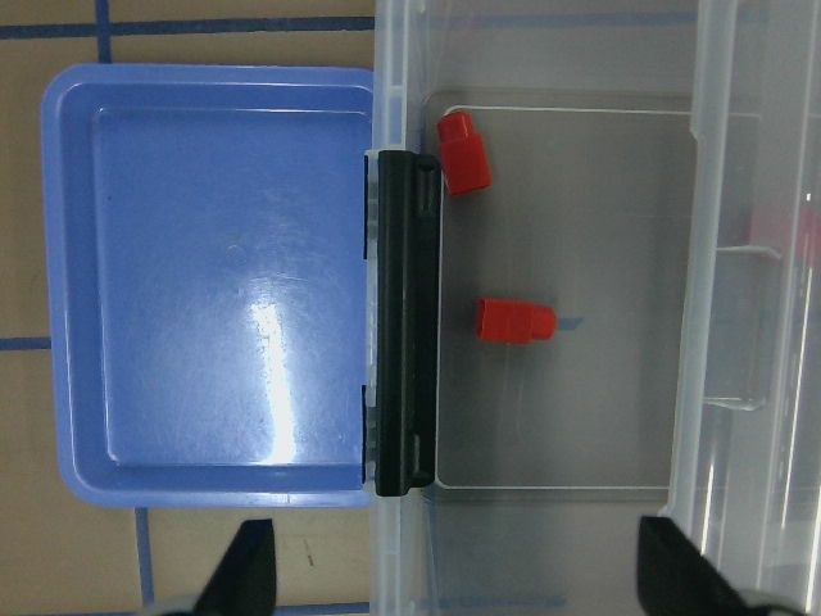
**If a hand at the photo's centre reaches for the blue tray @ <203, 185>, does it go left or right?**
left

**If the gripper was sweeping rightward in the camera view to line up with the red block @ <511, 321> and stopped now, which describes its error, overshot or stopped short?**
stopped short

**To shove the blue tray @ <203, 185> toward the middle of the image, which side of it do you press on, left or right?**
left

